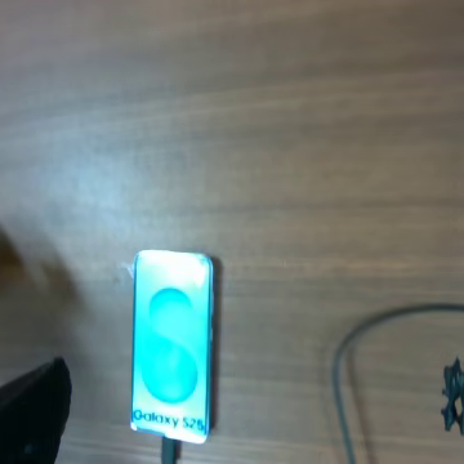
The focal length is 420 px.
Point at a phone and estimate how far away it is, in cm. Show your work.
Position in the image: (174, 275)
Edges: (170, 436), (174, 251)
Size in pixels = √((174 − 170)² + (436 − 251)²) = 185 px
Actual size ≈ 15.1 cm
Distance = focal length × actual size ÷ size in pixels = 420 × 15.1 ÷ 185 = 34.3 cm
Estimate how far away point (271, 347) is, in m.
0.324
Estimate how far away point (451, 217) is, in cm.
29.8
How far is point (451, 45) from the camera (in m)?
0.302
